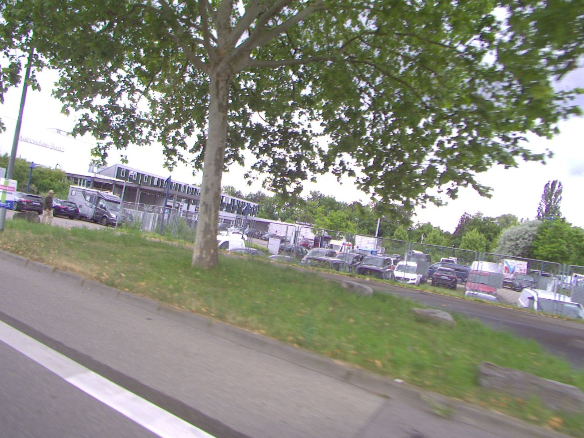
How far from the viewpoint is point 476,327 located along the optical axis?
6.70m

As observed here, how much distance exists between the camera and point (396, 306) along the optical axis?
773 centimetres

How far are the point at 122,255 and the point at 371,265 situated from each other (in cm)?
952

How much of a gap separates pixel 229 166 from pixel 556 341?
10.1 m

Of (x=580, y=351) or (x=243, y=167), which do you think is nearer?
(x=580, y=351)

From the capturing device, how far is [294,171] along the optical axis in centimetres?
1227

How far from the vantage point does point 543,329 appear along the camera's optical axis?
8512 millimetres

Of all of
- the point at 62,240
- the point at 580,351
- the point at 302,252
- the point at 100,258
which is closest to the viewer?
the point at 580,351

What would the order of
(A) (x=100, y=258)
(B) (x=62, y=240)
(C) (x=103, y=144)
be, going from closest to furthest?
1. (A) (x=100, y=258)
2. (B) (x=62, y=240)
3. (C) (x=103, y=144)

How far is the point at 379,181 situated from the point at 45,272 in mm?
9445

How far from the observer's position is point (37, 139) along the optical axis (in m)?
56.2

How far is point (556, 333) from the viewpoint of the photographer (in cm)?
817

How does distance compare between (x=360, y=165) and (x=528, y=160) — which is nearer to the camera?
(x=528, y=160)

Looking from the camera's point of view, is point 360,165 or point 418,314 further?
point 360,165

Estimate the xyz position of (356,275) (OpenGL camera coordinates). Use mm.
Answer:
(2493, -2130, -14060)

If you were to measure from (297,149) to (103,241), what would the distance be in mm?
7271

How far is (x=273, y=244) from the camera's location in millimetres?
36368

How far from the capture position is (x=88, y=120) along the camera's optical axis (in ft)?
35.5

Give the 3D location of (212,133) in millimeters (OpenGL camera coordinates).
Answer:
(-1830, 1896, -8314)

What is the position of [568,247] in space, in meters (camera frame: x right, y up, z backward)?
(32.16, -3.24, -42.91)

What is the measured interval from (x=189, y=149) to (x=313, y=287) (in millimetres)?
6672

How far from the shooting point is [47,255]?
7.62m

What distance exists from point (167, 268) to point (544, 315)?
36.5ft
